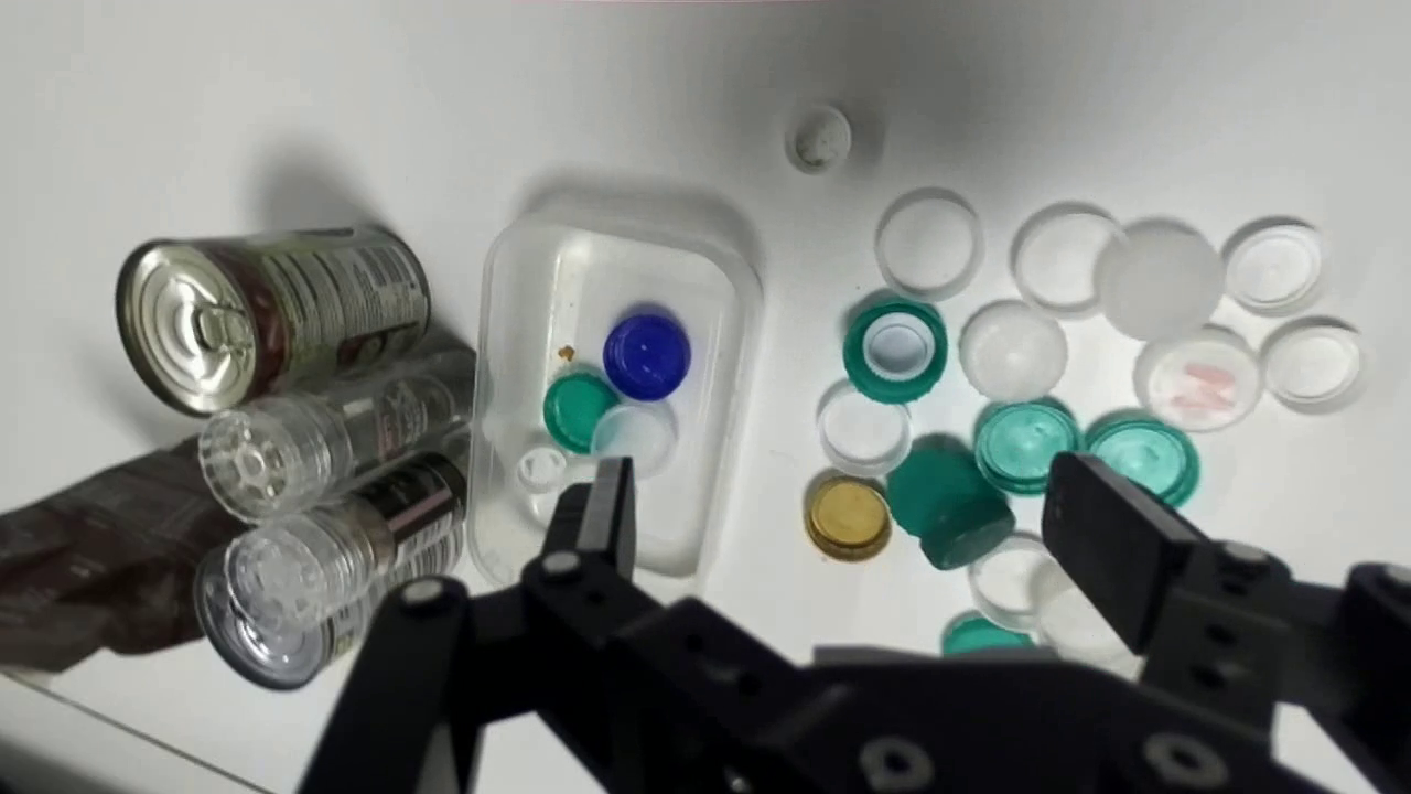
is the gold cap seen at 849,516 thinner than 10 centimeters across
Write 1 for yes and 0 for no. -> 1
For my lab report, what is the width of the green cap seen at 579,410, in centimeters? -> 2.8
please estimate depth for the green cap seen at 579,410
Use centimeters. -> 36.5
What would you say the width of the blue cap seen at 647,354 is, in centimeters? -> 4.3
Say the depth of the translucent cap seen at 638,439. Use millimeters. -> 370
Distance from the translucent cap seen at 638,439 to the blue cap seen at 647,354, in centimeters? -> 4.6
